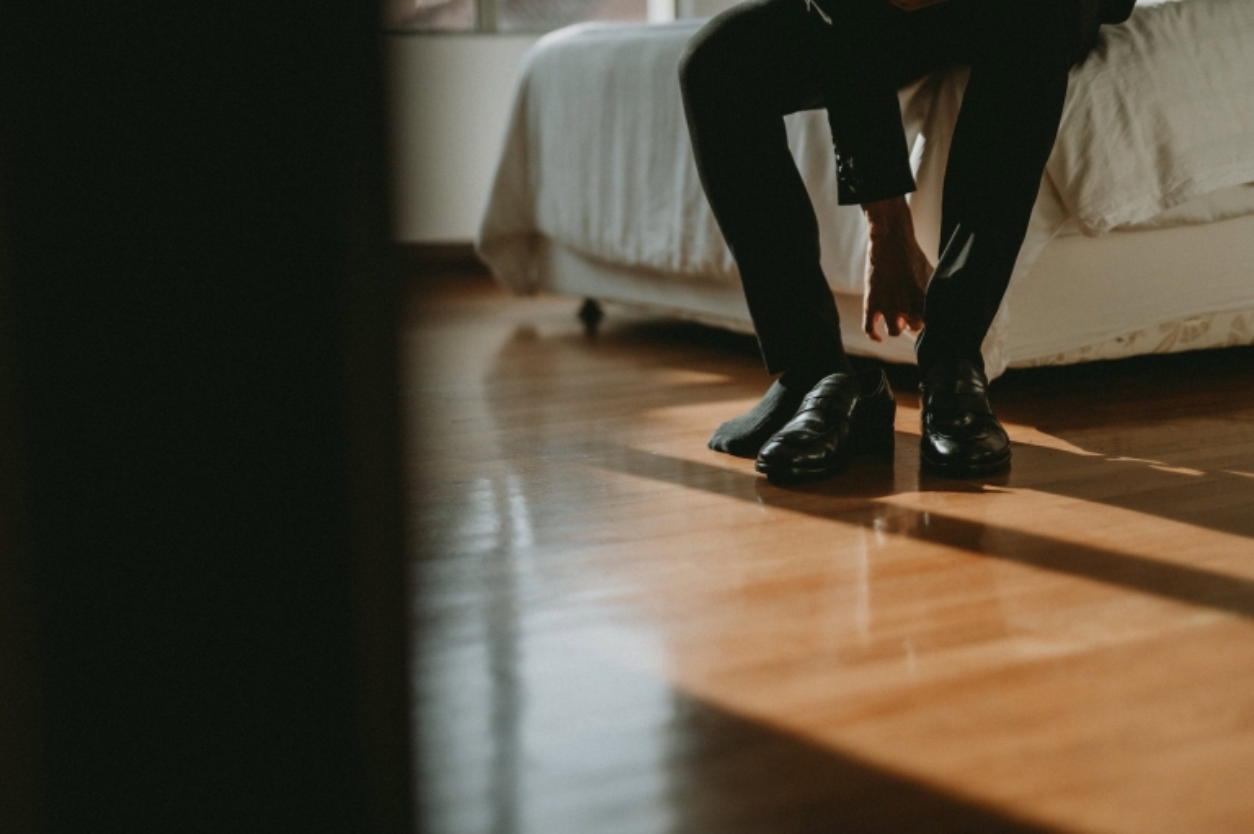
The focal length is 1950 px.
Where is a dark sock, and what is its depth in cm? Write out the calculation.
Position in the image: (771, 410)
Opposite edges: (715, 451), (843, 356)
Span in the image = sqrt((843 - 715)^2 + (451 - 356)^2) = 159 px
True span: about 19.8 cm
Depth = focal length * true span / span in the image = 1950 * 19.8 / 159 = 242.8 cm
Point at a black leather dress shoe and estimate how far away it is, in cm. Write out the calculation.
Position in the image: (831, 428)
Opposite edges: (763, 474), (892, 389)
Span in the image = sqrt((892 - 763)^2 + (474 - 389)^2) = 154 px
True span: about 18.5 cm
Depth = focal length * true span / span in the image = 1950 * 18.5 / 154 = 234.3 cm
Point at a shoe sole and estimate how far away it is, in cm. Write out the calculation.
Position in the image: (965, 469)
Opposite edges: (923, 467), (1009, 465)
Span in the image = sqrt((1009 - 923)^2 + (467 - 465)^2) = 86 px
True span: about 10.2 cm
Depth = focal length * true span / span in the image = 1950 * 10.2 / 86 = 231.3 cm
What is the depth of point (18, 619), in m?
1.417
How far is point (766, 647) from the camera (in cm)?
182.4
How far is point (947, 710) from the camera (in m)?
1.704
